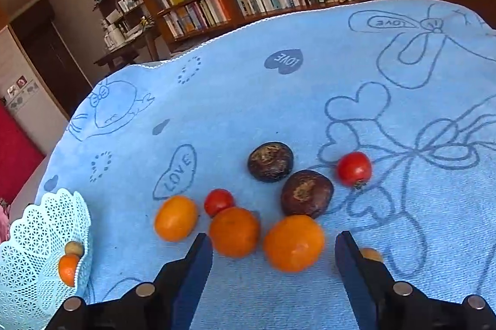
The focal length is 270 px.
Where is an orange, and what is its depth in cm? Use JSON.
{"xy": [294, 243], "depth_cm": 16.2}
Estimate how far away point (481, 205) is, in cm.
15.1
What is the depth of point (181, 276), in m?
0.083
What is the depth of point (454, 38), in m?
0.282
